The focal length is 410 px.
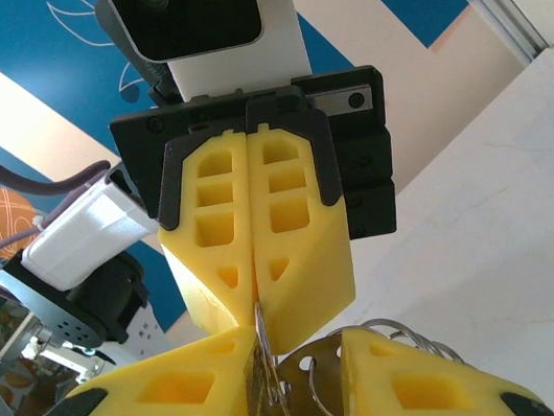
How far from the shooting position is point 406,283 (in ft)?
1.897

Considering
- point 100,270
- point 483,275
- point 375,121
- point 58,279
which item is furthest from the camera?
point 483,275

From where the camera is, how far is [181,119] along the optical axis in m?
0.148

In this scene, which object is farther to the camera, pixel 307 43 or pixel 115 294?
pixel 307 43

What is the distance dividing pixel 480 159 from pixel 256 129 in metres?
0.584

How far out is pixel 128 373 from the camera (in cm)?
7.0

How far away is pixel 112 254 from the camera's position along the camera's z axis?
355mm

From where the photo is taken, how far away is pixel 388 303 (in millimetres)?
585

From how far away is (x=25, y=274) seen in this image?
383 mm

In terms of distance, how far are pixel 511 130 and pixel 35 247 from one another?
62.6 cm

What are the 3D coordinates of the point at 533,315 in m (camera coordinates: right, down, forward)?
(0.253, 0.106, 0.392)

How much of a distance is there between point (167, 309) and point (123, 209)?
683 millimetres

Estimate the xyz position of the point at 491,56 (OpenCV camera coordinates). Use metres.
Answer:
(0.393, -0.276, 0.722)

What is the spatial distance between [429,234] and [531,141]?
19.0cm

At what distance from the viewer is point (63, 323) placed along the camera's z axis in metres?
0.413

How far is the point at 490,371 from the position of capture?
0.393 m

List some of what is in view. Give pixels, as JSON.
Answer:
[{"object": "keys", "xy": [314, 392]}, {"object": "keyring", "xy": [259, 326]}]

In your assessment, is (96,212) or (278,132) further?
(96,212)
